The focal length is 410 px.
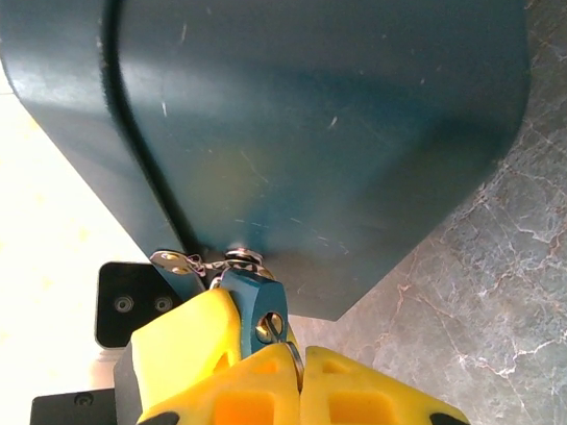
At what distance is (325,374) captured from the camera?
0.250ft

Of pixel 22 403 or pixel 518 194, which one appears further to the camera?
pixel 22 403

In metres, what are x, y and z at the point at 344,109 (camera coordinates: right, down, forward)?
(0.009, -0.016, 0.062)

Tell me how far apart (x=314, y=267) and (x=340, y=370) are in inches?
1.82

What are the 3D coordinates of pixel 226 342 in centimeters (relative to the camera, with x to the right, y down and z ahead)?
(-1.5, 3.5, 10.9)

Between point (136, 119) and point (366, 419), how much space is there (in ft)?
0.220

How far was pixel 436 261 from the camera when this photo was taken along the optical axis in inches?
7.50

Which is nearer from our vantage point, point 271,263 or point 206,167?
point 206,167

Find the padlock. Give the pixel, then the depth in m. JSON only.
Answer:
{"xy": [252, 293], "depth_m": 0.110}

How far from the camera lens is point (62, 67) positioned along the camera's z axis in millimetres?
63

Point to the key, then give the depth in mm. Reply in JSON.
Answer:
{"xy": [293, 353], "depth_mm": 86}

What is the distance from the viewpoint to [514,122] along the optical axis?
0.060 metres

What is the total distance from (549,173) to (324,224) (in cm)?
8.2

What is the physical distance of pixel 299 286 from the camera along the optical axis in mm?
143

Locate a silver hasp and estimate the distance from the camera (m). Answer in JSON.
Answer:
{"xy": [179, 270], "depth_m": 0.136}

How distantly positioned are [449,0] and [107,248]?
72.1cm

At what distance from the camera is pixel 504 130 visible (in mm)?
61

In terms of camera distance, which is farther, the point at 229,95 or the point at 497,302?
the point at 497,302

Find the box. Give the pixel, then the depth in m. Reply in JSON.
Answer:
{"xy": [279, 124], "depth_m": 0.066}

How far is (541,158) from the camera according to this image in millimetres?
127

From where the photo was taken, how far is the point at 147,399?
4.29 inches
